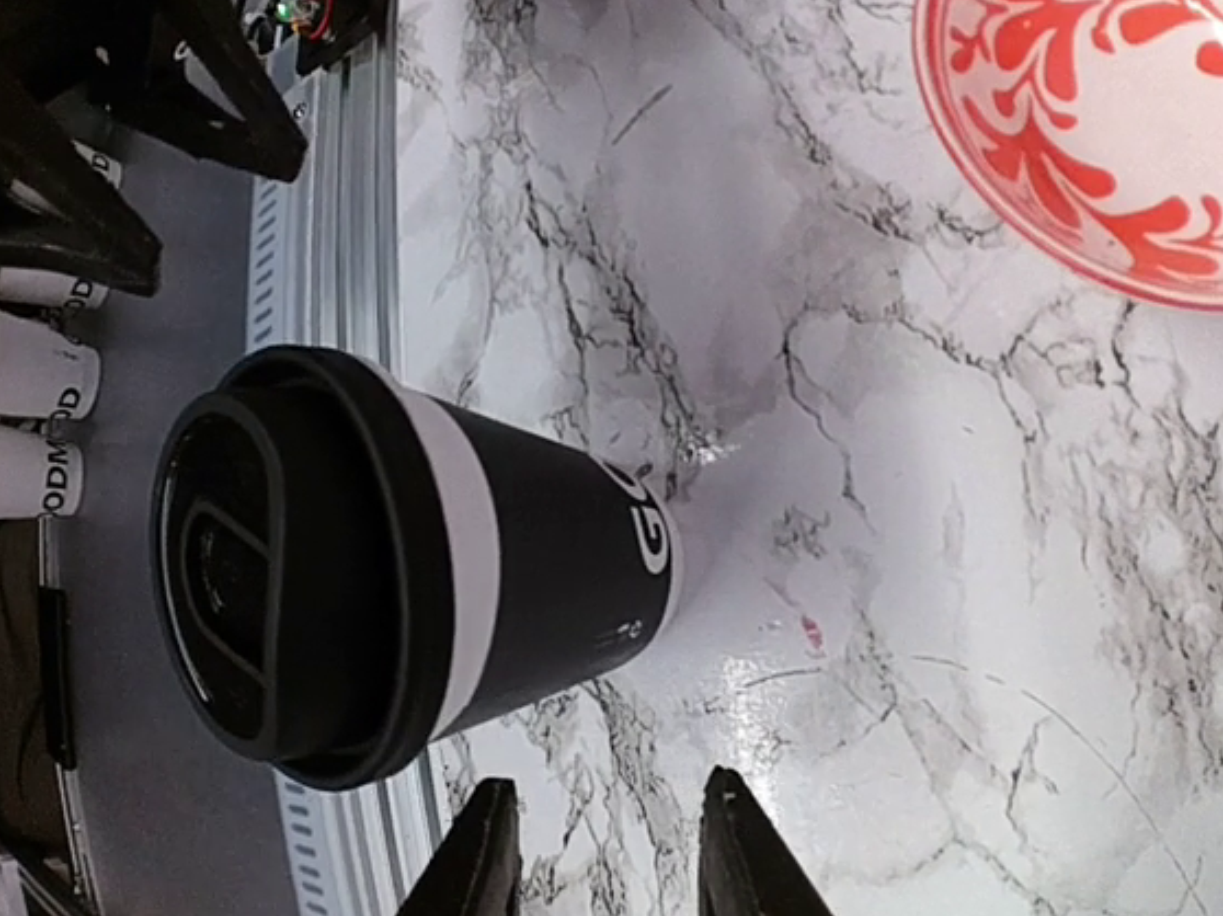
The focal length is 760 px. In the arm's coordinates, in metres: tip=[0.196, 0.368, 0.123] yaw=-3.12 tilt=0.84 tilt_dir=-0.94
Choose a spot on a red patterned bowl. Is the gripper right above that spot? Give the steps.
Red patterned bowl: pixel (1116, 60)
Spot straight below the gripper: (832, 691)
Gap right in the picture: about 0.100 m
Gap up in the picture: about 0.151 m
Picture right, in the arm's axes = (cos(yaw), sin(yaw)) = (cos(-3.12), sin(-3.12)) = (-1.000, -0.022)
Picture up, in the arm's axes = (-sin(yaw), cos(yaw)) = (0.022, -1.000)
Move = gap right * picture right + gap up * picture up = 0.100 * (-1.000, -0.022) + 0.151 * (0.022, -1.000) = (-0.097, -0.153) m
Goal = tip + move = (0.196, 0.368) + (-0.097, -0.153) = (0.099, 0.215) m
Distance to move = sqrt((-0.097)^2 + (-0.153)^2) = 0.181 m
Lined up (within 0.02 m)? 0.181 >= 0.02, so no
